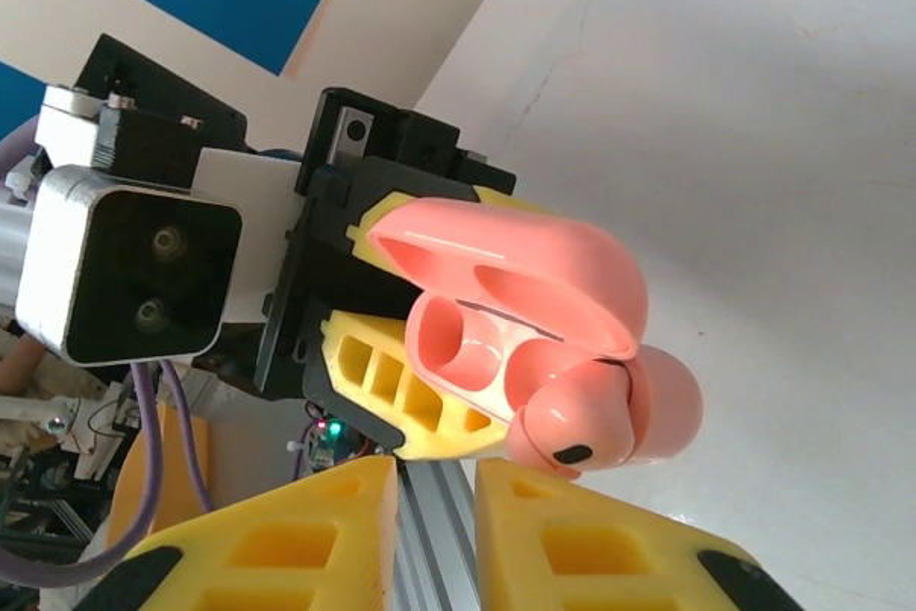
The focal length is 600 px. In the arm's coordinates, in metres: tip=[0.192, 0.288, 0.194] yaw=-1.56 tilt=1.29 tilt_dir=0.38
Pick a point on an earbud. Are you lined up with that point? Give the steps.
Earbud: at (590, 420)
Going straight down, the gripper lands at: (890, 604)
Error right in the picture ~ 0.022 m, ignoring height (the point only appears left of the landing spot because of the viewpoint)
Error up in the picture ~ 0.007 m
Picture right, in the arm's axes = (cos(yaw), sin(yaw)) = (cos(-1.56), sin(-1.56)) = (0.011, -1.000)
Picture up, in the arm's axes = (-sin(yaw), cos(yaw)) = (1.000, 0.011)
Move = error right * picture right + error up * picture up = 0.022 * (0.011, -1.000) + 0.007 * (1.000, 0.011) = (0.007, -0.022) m
Goal = tip + move = (0.192, 0.288) + (0.007, -0.022) = (0.199, 0.266) m
Length of the move = sqrt(0.007**2 + (-0.022)**2) = 0.023 m
Lined up (within 0.02 m)? 0.023 >= 0.02, so no
